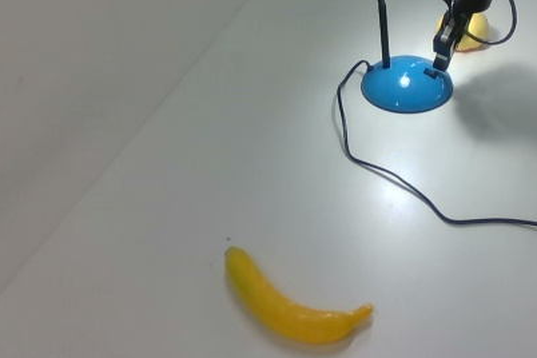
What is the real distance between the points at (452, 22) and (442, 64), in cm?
9.5
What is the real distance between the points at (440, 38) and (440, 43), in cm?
0.9
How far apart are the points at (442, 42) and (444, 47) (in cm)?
1.5
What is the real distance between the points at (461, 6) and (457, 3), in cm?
0.7
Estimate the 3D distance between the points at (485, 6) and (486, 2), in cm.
0.7
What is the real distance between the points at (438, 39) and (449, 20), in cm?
3.0
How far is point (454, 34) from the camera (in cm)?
114.3
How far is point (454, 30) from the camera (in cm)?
112.7
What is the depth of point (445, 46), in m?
1.123
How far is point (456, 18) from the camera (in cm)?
111.6
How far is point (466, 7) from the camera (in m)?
1.103
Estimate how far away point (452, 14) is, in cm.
111.6
